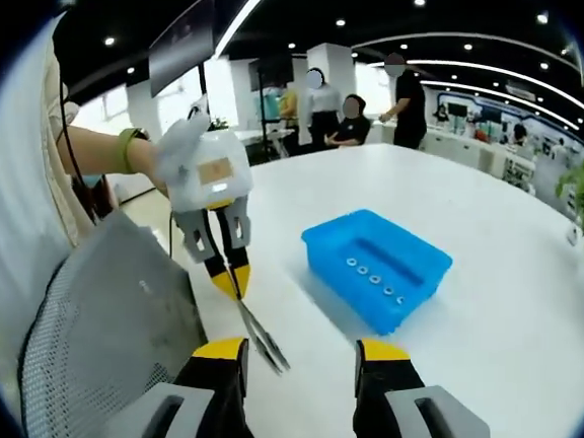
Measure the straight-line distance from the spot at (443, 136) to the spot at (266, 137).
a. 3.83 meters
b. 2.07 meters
b
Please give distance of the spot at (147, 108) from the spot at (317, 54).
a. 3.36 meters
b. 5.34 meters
a
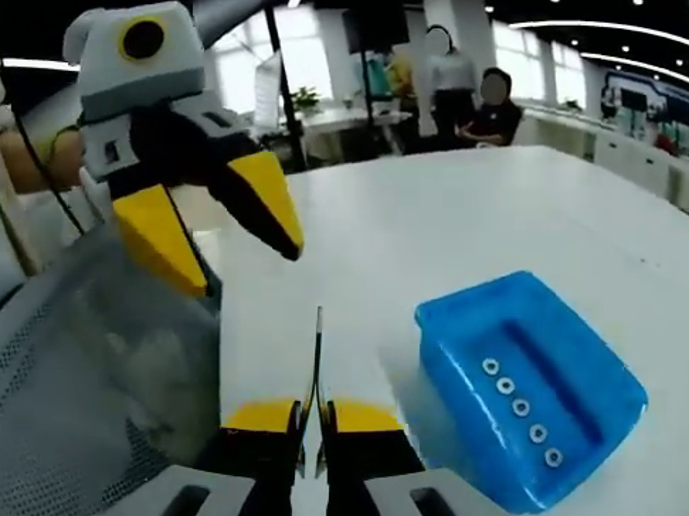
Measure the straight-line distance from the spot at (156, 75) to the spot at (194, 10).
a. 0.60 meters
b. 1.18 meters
b
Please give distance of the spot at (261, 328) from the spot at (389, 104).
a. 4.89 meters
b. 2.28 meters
b
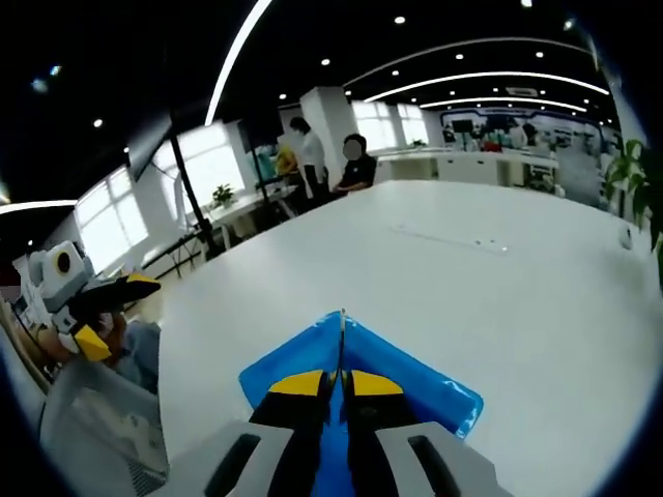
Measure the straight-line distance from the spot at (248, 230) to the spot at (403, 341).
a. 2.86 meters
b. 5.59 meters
a
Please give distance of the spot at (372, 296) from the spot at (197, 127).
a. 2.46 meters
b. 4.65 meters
b
